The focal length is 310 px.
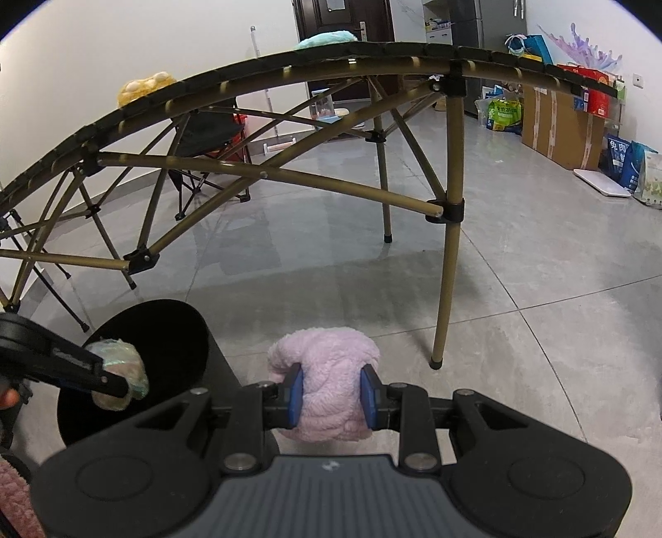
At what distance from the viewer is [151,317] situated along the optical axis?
1.120 feet

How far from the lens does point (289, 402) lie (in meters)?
0.097

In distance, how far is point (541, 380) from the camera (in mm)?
465

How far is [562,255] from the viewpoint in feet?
2.337

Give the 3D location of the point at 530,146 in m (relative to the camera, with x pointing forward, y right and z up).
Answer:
(1.504, 1.276, 0.987)

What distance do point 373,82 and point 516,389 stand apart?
0.647 metres

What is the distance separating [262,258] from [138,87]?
587 millimetres

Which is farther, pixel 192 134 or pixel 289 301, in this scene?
pixel 192 134

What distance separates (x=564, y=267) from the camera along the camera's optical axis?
0.676 meters

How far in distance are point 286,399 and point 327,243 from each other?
80.0cm

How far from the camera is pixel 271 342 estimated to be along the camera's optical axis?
0.628 metres

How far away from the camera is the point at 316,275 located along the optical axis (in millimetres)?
772

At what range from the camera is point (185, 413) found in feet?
0.238

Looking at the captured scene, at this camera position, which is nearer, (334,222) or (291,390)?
(291,390)

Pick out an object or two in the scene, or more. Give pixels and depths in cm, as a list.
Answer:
- fluffy pink scrunchie (326,372): 12.9 cm
- folding table (451,198): 31.8 cm

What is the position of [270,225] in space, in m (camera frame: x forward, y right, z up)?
(1.003, -0.209, 0.250)

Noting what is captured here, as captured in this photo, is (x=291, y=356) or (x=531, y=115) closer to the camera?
(x=291, y=356)

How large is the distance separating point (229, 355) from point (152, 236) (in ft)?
2.754
